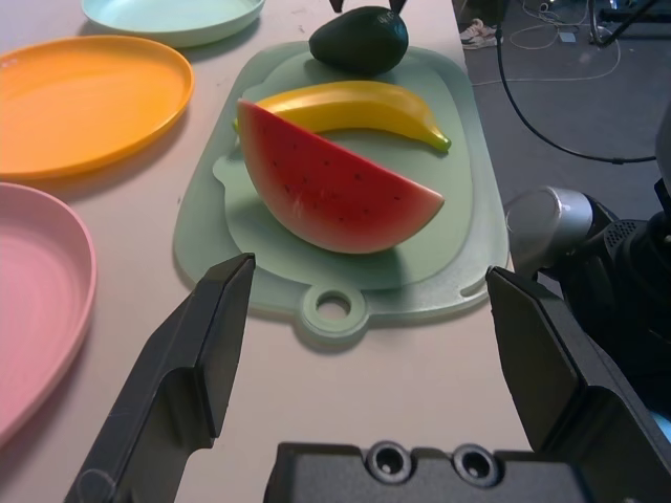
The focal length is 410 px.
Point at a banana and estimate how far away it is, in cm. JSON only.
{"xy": [346, 104], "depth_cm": 32.4}
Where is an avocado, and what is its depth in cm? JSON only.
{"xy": [364, 42], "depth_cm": 36.8}
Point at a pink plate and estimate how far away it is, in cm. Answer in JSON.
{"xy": [47, 256], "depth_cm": 25.7}
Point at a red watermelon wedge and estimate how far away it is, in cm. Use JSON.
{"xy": [343, 203], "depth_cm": 23.3}
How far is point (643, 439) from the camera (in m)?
0.069
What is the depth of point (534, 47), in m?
2.211
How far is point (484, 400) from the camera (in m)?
0.203
